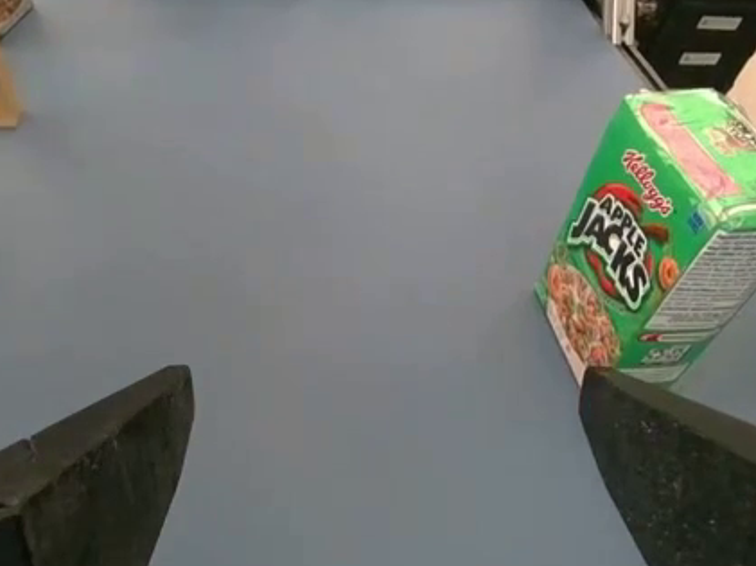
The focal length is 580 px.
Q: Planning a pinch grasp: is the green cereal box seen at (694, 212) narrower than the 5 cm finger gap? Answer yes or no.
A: No
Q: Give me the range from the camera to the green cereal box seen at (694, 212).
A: Around 19.5 cm
